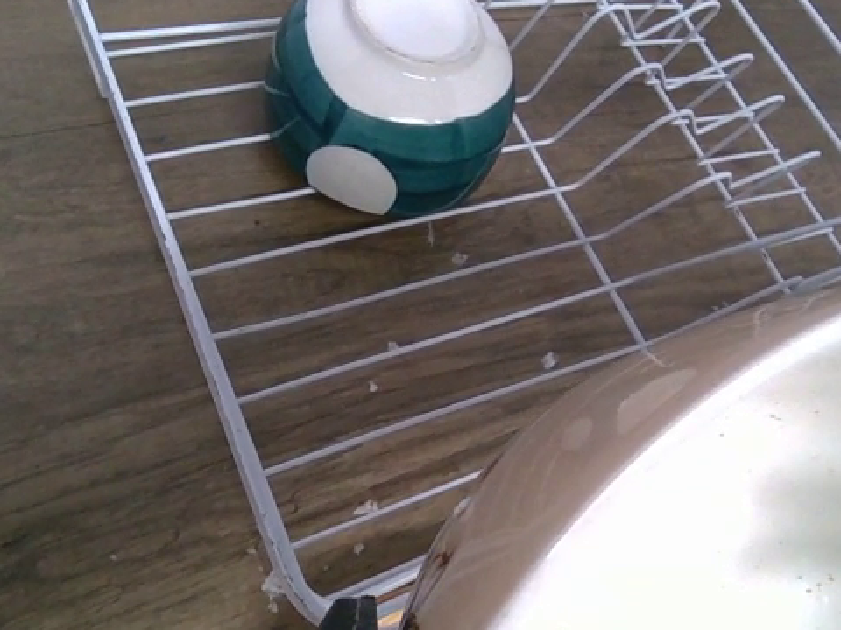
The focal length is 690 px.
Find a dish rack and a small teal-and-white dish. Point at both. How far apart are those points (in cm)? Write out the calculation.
Dish rack: pixel (645, 14), depth: about 46.7 cm
Small teal-and-white dish: pixel (389, 76), depth: about 27.1 cm
Offset in the image plane: about 21.5 cm
Depth offset = 46.7 - 27.1 = 19.6 cm
Distance = sqrt(offset in the image plane^2 + depth offset^2) = sqrt(21.5^2 + 19.6^2) = 29.1 cm
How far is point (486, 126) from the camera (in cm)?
29.1
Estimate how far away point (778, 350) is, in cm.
7.2
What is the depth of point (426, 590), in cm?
8.7
